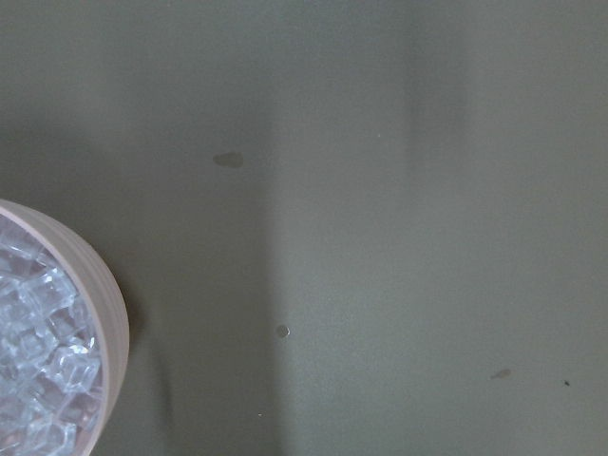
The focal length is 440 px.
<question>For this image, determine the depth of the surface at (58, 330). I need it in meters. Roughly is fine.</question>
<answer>About 0.29 meters from the camera.</answer>
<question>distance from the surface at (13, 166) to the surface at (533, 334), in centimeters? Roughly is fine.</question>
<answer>It comes to 41 centimeters.</answer>
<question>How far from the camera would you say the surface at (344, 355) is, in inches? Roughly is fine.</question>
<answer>Somewhere near 13 inches.</answer>
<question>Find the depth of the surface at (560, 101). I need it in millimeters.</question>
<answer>It's 308 millimeters away.</answer>
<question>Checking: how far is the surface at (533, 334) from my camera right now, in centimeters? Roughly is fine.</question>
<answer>Estimated at 33 centimeters.</answer>
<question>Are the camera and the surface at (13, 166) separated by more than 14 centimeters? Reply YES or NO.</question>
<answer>YES</answer>
